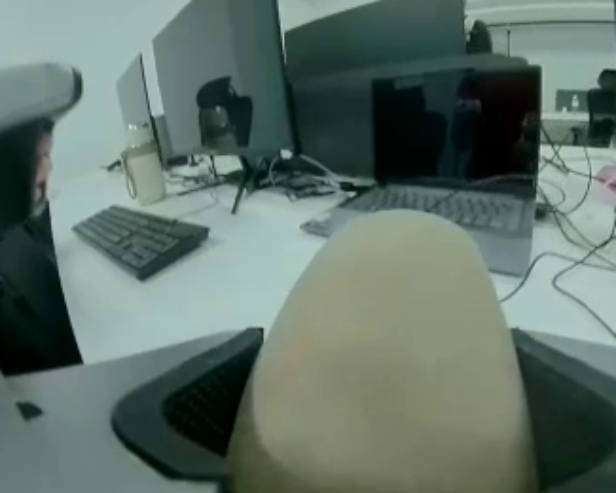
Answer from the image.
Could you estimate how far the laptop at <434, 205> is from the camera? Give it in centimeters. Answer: 41.0
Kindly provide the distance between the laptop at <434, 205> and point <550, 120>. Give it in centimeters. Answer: 259.5
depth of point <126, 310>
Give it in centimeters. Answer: 32.8
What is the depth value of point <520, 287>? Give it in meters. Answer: 0.230
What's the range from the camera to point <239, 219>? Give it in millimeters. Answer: 542
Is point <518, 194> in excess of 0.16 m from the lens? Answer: Yes
